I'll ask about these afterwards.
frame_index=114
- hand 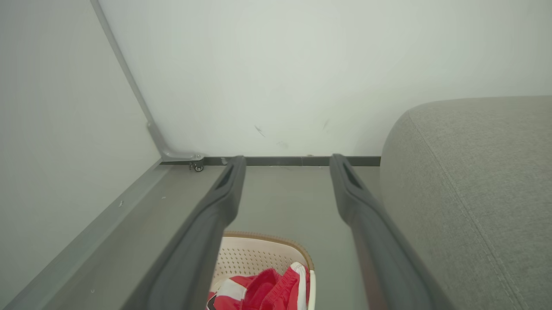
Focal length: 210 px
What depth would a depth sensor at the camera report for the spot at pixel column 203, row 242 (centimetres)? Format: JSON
{"estimate_cm": 7.0}
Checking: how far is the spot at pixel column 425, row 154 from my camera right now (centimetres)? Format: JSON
{"estimate_cm": 35.4}
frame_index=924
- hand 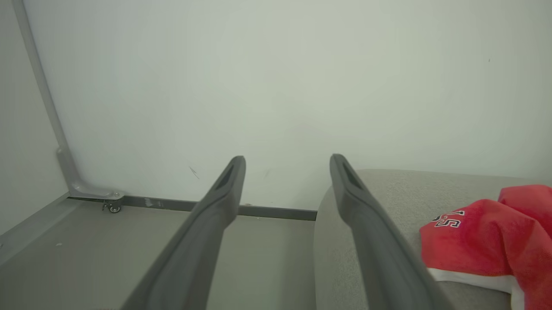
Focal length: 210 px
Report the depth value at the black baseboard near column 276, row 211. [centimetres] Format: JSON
{"estimate_cm": 84.6}
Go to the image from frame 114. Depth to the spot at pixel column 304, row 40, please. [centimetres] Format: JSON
{"estimate_cm": 62.7}
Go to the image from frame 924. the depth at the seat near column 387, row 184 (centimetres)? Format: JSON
{"estimate_cm": 41.5}
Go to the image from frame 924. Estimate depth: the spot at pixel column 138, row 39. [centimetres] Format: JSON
{"estimate_cm": 58.6}
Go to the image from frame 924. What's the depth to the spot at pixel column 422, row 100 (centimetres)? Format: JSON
{"estimate_cm": 59.4}
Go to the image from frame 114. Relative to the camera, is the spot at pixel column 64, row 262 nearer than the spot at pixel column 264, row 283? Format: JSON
{"estimate": false}
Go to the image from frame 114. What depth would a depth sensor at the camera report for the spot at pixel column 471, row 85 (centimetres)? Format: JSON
{"estimate_cm": 60.0}
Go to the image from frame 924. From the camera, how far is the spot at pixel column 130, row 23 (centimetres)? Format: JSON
{"estimate_cm": 56.7}
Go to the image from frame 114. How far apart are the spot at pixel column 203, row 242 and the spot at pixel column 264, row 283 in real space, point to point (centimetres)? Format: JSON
{"estimate_cm": 43.7}
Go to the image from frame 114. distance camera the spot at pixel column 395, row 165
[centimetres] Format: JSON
{"estimate_cm": 45.2}
